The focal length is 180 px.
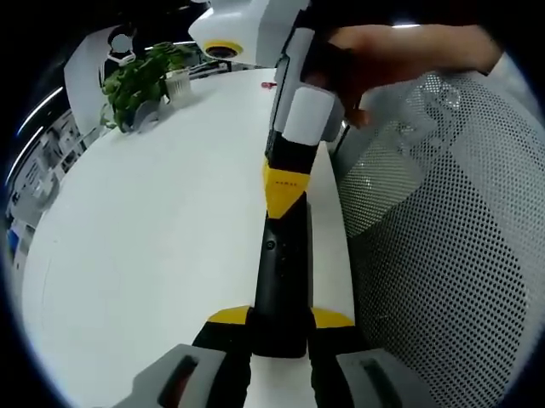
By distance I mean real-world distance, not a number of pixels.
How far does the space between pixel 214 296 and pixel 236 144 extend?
227 millimetres

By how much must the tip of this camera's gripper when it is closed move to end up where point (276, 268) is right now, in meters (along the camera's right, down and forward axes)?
(-0.002, -0.011, 0.012)

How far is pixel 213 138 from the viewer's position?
287mm

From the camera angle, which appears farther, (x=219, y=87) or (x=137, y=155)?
(x=219, y=87)

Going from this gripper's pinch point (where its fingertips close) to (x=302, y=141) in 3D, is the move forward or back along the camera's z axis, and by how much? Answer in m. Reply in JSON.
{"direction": "back", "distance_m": 0.034}

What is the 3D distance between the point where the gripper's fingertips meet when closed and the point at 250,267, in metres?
0.035

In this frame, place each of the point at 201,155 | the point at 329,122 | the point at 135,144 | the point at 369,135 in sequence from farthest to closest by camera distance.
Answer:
the point at 135,144 → the point at 201,155 → the point at 369,135 → the point at 329,122

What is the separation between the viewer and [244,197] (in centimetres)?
19.7

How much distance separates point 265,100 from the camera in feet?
1.356

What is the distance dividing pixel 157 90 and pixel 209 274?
0.588 m

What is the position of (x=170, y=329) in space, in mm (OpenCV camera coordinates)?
(-95, 97, 110)

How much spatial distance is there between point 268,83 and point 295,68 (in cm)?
62.0

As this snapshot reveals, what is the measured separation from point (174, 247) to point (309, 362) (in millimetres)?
161

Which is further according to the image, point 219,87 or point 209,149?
point 219,87

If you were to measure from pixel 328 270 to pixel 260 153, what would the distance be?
0.613 feet

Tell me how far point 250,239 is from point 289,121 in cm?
11.3

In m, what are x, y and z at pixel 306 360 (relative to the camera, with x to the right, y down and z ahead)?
(0.018, 0.106, 0.100)

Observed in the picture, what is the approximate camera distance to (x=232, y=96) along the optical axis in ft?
1.527

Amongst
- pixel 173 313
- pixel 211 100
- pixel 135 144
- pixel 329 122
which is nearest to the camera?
pixel 329 122

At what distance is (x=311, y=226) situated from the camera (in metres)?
0.171

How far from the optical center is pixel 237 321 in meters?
0.087

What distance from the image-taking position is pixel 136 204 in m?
0.197

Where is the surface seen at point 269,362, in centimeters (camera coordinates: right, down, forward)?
(-0.9, 10.8, 10.1)

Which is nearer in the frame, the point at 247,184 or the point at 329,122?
the point at 329,122

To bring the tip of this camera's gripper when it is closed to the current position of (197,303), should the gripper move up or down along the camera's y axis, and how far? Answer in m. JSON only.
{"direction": "down", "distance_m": 0.022}

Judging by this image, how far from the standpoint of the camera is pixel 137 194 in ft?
0.685

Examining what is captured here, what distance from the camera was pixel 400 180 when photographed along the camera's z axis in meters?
0.139
